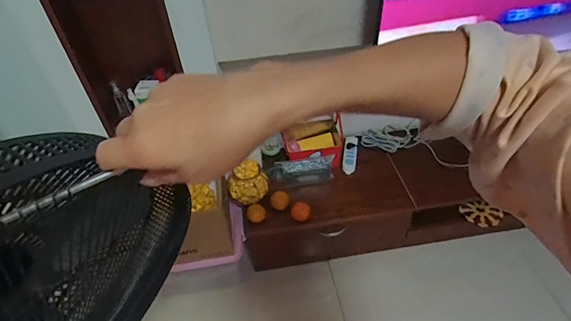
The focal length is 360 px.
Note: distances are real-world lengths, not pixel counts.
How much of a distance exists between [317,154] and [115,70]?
762mm

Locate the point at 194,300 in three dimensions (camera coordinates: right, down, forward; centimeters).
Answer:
(-34.7, 53.2, 138.2)

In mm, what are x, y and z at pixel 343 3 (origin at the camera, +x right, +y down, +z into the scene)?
(177, -481, 1111)

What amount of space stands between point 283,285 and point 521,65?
1.352 meters

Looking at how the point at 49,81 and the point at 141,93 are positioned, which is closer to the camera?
the point at 49,81

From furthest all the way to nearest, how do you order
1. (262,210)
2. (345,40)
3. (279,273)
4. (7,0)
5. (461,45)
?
(279,273) → (262,210) → (345,40) → (7,0) → (461,45)

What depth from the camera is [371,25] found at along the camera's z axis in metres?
1.085

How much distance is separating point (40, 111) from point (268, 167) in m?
0.774

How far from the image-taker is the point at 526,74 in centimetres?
24.6

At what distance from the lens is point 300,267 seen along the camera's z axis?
4.849 ft

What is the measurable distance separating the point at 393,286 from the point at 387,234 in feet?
0.675

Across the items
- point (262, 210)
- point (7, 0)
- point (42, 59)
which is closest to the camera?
point (7, 0)

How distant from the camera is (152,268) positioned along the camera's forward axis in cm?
50.8

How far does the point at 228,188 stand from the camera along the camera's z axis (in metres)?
1.334

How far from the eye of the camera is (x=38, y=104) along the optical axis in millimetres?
1078

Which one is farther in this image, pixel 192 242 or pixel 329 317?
pixel 329 317

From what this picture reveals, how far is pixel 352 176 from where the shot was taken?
1458 mm

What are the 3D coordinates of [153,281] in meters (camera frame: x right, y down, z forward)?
(-0.186, 0.171, 0.513)

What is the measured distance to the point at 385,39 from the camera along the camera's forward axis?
1131mm

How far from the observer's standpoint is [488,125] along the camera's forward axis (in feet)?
0.837

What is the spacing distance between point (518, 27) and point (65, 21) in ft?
4.904

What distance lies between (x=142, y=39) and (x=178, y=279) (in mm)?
868

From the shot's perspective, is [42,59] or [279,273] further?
[279,273]
